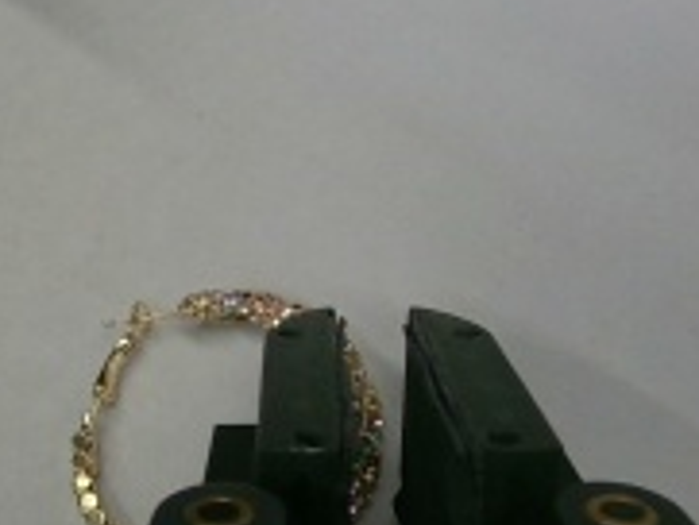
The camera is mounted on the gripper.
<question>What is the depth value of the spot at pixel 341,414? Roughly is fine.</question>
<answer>Around 8 cm.</answer>
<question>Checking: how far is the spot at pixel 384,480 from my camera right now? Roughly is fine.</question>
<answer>Around 9 cm.</answer>
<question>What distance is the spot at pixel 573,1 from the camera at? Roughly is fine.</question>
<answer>Around 15 cm.</answer>
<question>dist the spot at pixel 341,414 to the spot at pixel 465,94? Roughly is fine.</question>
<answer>Around 8 cm.</answer>
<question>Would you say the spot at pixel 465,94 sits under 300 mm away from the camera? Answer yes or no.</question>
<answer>Yes.</answer>
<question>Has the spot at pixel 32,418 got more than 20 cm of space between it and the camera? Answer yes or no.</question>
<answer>No.</answer>
